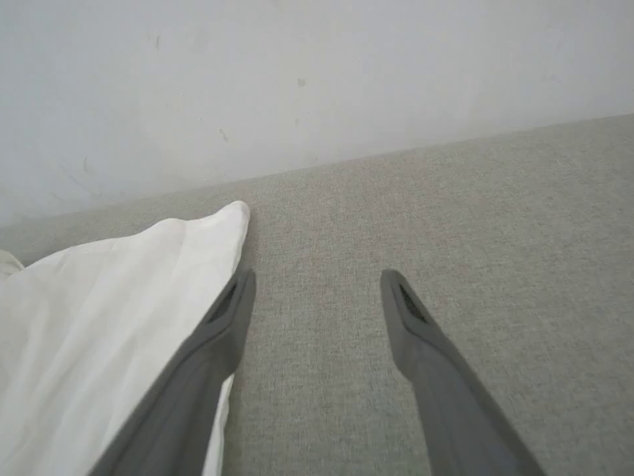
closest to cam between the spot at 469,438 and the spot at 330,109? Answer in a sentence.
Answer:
Between the spot at 330,109 and the spot at 469,438, the nearer to the camera turns out to be the spot at 469,438.
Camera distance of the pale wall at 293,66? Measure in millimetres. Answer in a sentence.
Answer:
The camera is separated from the pale wall at 293,66 by 394 mm.
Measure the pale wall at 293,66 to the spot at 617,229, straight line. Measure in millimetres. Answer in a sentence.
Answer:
The pale wall at 293,66 and the spot at 617,229 are 357 mm apart.
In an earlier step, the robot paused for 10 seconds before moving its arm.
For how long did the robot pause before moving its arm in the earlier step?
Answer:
The robot paused for 10 seconds.
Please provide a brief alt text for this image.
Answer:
White cloth on a grey fabric-like surface
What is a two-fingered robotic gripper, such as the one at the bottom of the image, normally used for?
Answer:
It is normally used for grasping, holding and moving objects.
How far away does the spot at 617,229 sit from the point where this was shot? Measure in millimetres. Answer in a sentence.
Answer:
Seen from the camera, the spot at 617,229 lies at a depth of 205 mm.
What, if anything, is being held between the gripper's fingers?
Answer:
Nothing is being held.
